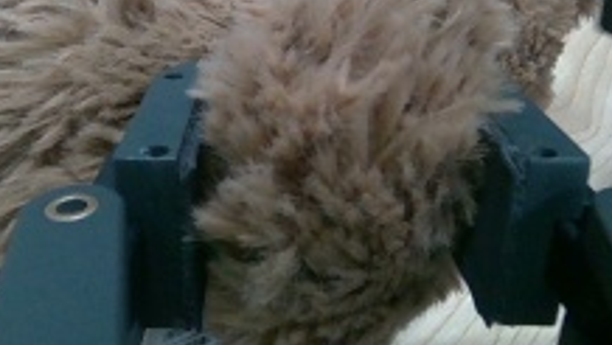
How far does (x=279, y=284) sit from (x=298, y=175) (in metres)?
0.015

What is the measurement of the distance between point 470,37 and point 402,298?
4.0cm

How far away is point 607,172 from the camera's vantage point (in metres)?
0.286

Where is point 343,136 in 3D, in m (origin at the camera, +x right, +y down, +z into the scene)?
(0.005, -0.005, 0.082)

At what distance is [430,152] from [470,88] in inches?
0.51

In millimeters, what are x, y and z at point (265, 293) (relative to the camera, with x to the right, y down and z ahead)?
(-6, 16, 83)

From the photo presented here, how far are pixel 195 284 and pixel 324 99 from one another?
1.19 inches

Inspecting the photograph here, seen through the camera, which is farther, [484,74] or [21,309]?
[484,74]

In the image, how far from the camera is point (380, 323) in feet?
0.290

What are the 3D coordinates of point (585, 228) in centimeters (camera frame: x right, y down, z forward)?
(3.4, 0.7, 7.6)

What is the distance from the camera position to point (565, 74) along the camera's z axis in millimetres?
327

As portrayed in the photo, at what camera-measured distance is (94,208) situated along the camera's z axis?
0.235 ft

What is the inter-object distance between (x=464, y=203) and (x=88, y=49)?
0.063m

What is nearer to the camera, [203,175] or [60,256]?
[60,256]

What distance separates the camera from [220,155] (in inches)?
3.35

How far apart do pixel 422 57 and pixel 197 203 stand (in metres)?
0.038

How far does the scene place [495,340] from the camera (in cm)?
21.8

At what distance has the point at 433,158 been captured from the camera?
83mm

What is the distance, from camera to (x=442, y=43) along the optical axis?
90mm

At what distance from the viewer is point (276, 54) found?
0.086 meters
